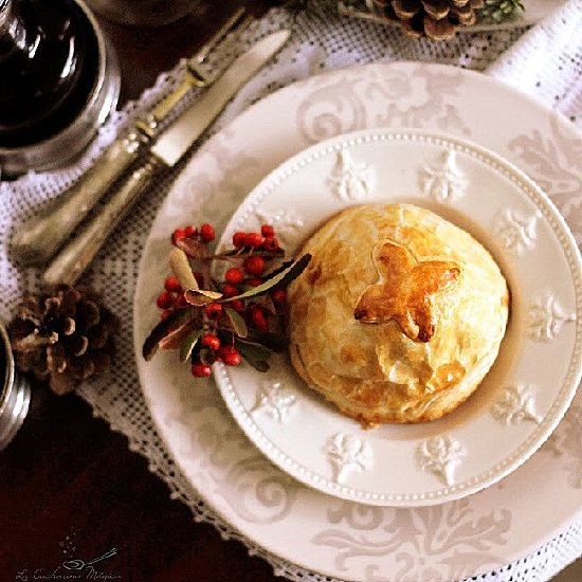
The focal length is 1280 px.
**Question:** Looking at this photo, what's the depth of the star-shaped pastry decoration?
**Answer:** ~65.7 centimetres

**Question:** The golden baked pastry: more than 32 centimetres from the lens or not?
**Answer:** yes

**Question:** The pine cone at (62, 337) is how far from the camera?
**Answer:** ~72.9 centimetres

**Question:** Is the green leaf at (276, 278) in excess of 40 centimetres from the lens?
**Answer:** yes

